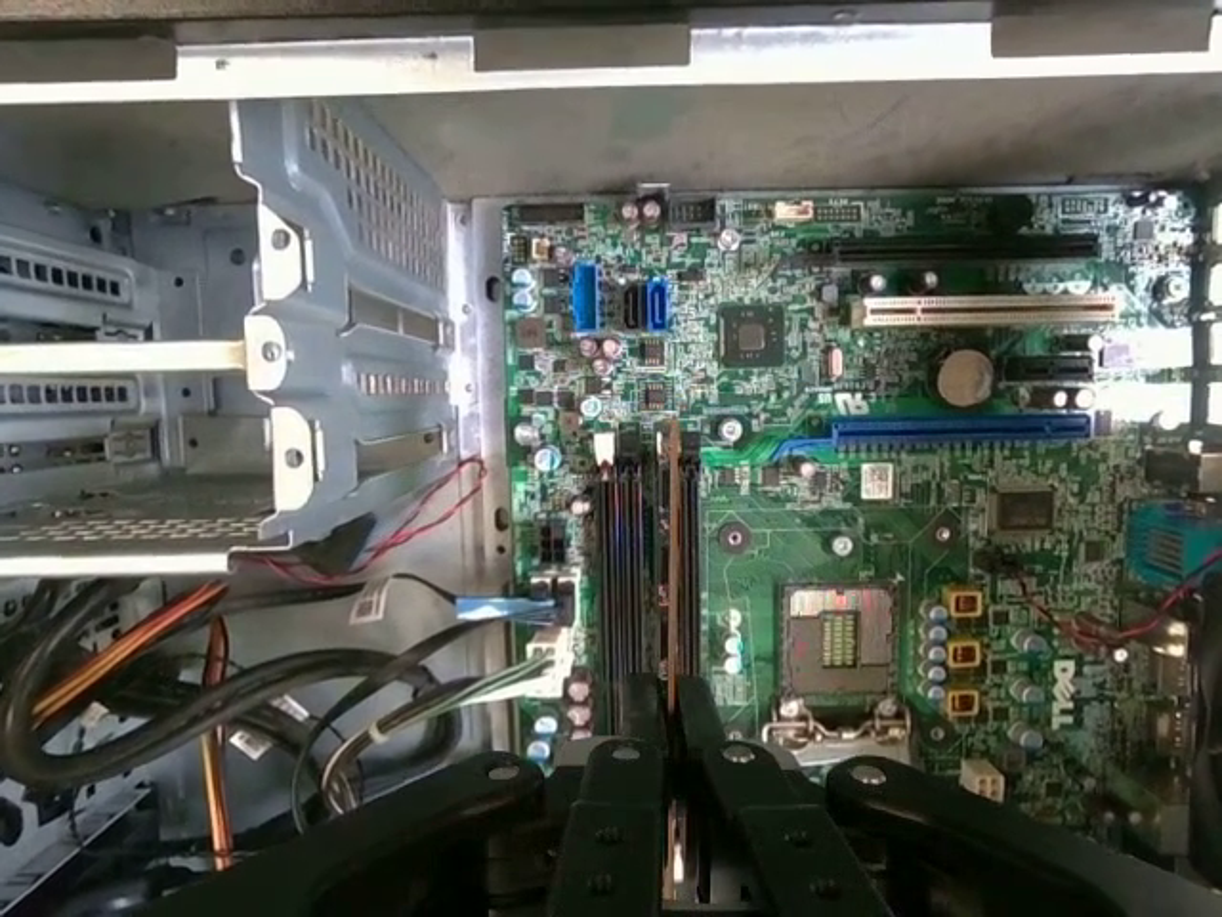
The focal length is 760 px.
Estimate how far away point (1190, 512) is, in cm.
25.8
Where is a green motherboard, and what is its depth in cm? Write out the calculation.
Pixel: (919, 386)
Edge pixels: (512, 512), (1129, 512)
Apparent size = 1129 - 512 = 617 px
Actual size ≈ 22.5 cm
Depth = focal length * actual size / apparent size = 760 * 22.5 / 617 = 27.7 cm
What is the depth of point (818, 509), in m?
0.272
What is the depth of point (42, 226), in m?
0.231
